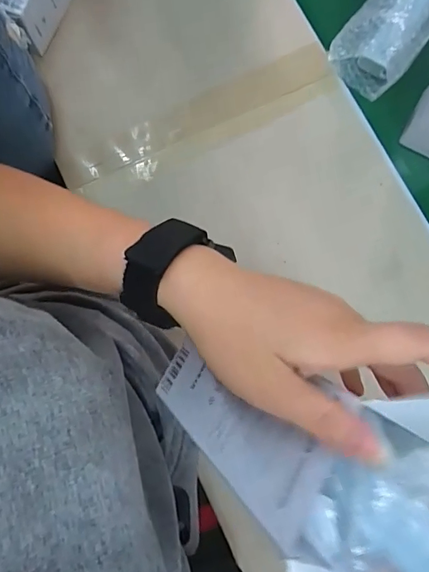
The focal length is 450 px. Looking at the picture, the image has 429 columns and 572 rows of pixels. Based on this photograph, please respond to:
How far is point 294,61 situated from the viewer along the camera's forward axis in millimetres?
481

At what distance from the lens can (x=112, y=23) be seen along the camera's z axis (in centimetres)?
49.9

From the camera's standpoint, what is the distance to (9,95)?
0.397 metres

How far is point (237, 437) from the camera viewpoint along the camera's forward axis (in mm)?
250

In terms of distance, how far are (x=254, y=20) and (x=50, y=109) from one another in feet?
0.830

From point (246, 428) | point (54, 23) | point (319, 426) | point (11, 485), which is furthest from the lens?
point (54, 23)

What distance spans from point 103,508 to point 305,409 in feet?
0.286

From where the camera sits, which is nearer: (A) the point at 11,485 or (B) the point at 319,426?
(A) the point at 11,485

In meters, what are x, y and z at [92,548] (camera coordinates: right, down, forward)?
(-0.044, 0.094, 0.175)

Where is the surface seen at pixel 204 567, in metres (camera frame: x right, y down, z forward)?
(-0.014, 0.421, 0.733)

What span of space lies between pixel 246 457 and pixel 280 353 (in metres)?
0.071

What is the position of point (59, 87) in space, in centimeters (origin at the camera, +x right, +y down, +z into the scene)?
(-17.9, -23.0, 49.7)

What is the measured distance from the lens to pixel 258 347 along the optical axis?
200mm

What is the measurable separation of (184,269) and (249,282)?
32 millimetres

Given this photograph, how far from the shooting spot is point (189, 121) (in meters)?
0.492

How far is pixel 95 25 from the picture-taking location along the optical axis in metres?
0.500

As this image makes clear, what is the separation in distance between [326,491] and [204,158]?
1.237ft

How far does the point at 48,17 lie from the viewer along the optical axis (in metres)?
0.472

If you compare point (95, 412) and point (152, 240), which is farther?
point (152, 240)

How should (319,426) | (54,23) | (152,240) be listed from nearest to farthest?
(319,426), (152,240), (54,23)

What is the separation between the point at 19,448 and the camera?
16.7cm

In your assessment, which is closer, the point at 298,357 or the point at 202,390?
the point at 298,357

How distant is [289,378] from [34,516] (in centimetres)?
10.6
